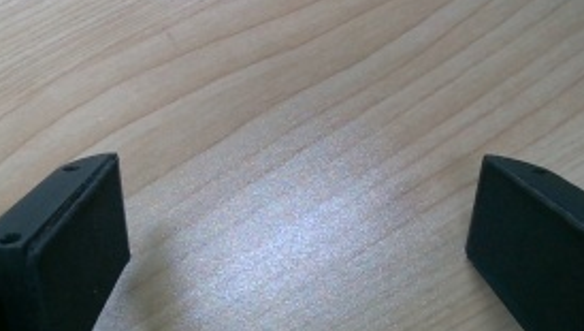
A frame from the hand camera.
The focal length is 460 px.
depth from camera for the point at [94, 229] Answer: 7.9 centimetres
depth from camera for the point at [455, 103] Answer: 12.2 centimetres
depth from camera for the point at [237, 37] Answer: 13.5 centimetres
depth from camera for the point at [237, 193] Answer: 11.2 centimetres
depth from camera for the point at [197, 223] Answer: 10.8 centimetres
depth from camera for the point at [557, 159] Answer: 11.4 centimetres
